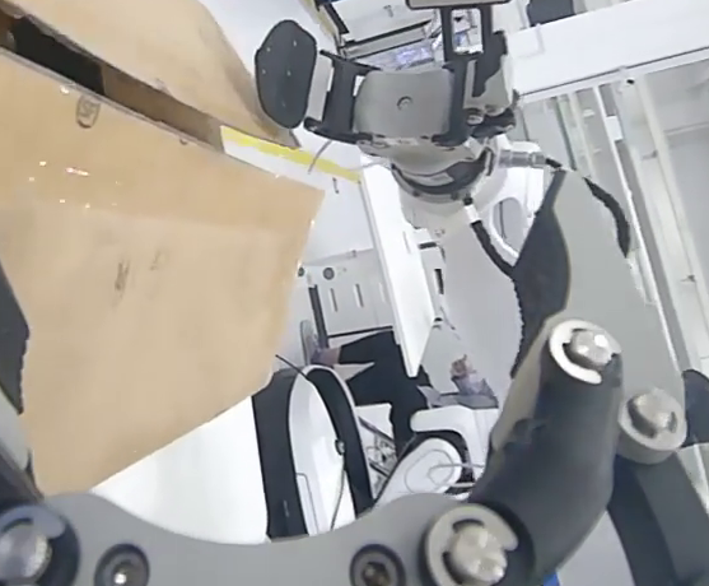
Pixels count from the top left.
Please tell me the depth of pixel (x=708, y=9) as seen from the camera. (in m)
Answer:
6.02
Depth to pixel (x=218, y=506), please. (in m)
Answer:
0.63
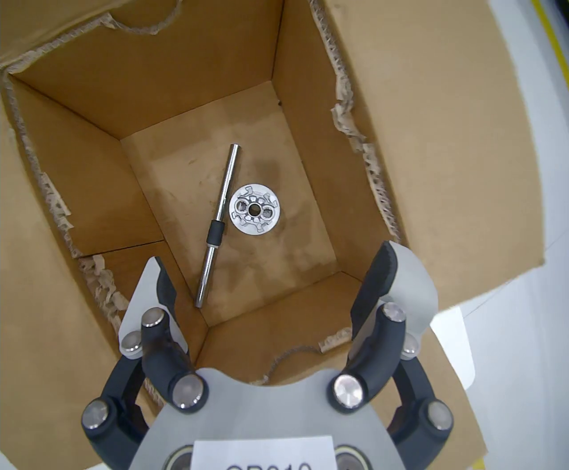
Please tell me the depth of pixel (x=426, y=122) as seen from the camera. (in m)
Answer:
0.16
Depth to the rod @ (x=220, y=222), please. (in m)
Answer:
0.29
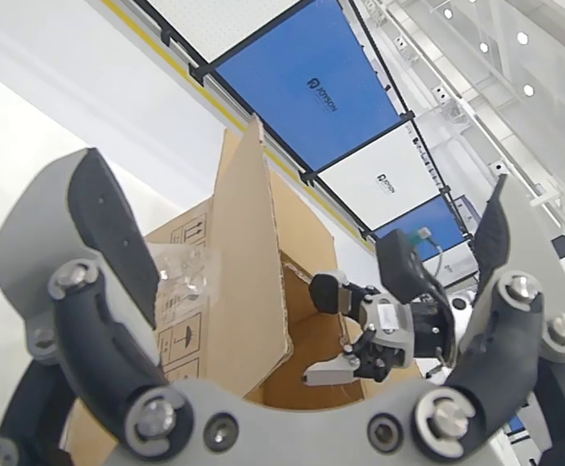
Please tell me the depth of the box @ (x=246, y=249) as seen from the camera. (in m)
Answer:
0.29
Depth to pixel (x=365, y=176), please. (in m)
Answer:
3.55
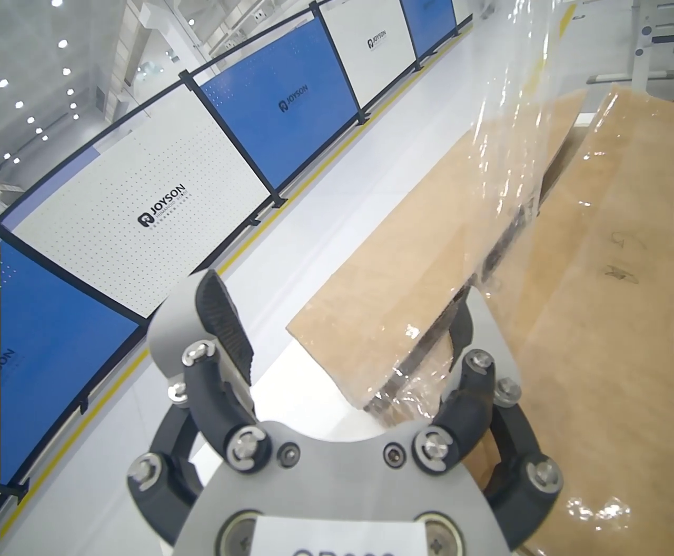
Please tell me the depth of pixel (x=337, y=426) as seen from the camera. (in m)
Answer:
0.30
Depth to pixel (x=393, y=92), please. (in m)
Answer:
2.92
